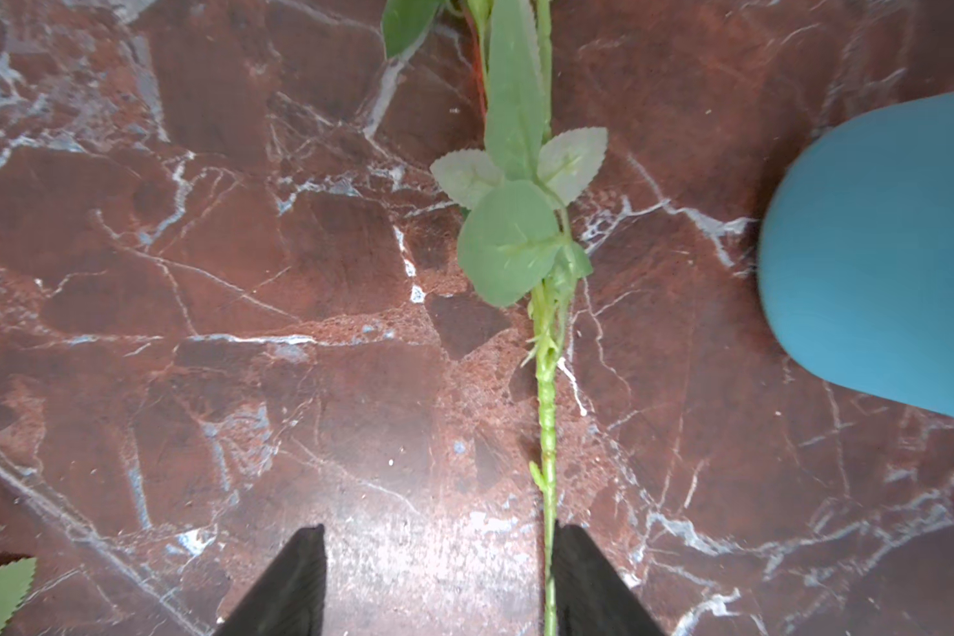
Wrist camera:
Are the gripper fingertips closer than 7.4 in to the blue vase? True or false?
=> True
